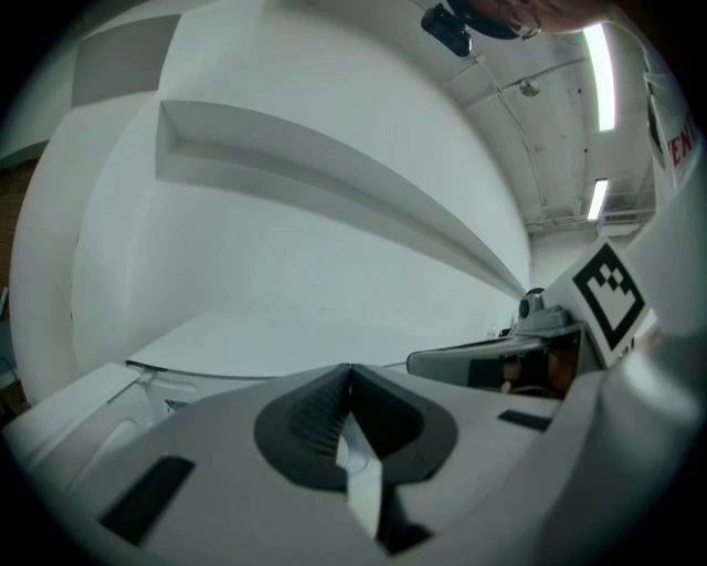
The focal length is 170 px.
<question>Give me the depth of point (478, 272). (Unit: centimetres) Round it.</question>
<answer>Approx. 114 centimetres</answer>
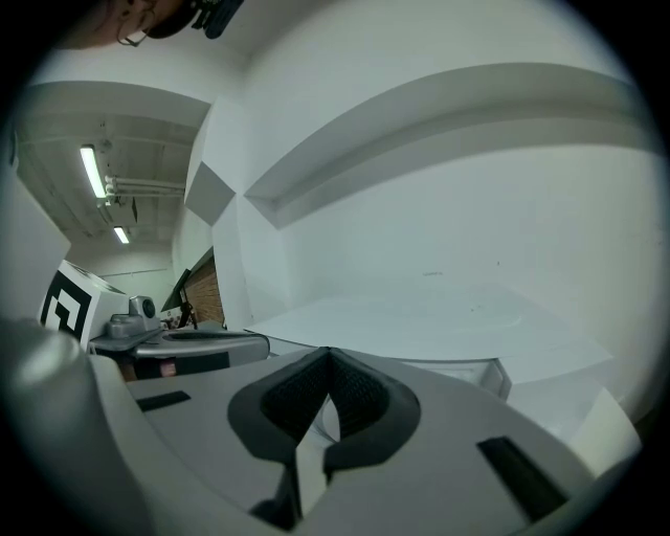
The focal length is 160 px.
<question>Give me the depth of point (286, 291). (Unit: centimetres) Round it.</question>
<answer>Approx. 69 centimetres</answer>
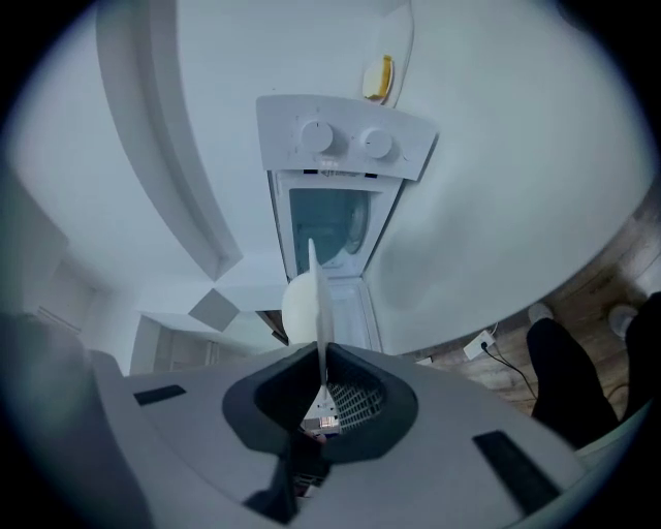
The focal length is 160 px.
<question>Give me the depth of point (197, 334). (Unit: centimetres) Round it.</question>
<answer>Approx. 184 centimetres</answer>
